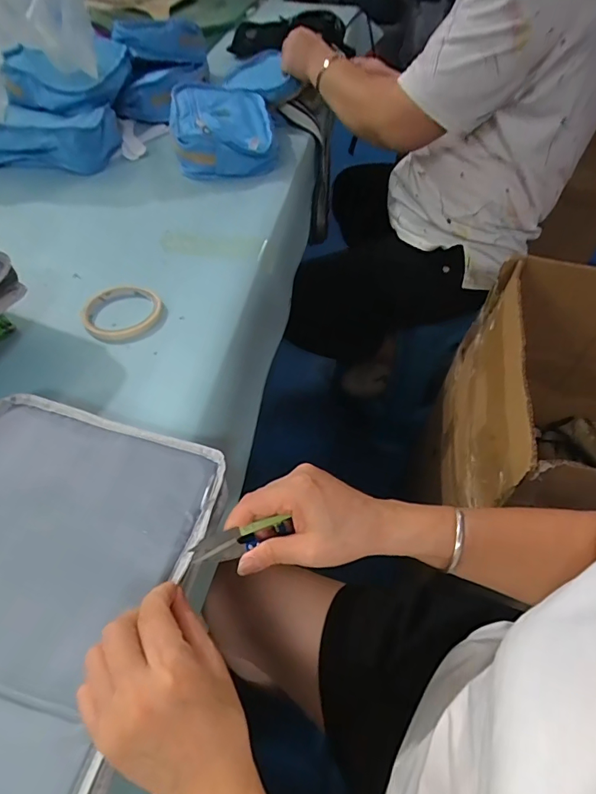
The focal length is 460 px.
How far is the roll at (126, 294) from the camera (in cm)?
54.0
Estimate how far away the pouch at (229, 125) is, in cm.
75.1
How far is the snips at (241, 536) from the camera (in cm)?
36.4
